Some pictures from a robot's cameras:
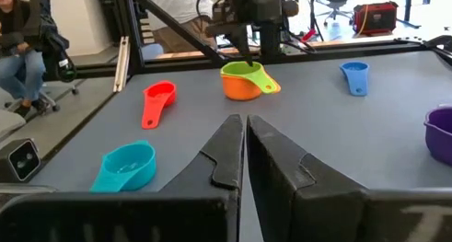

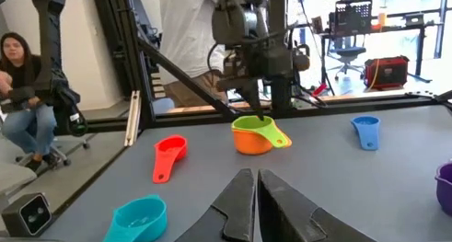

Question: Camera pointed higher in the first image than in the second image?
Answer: no

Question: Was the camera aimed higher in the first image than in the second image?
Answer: no

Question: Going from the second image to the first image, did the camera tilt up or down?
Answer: down

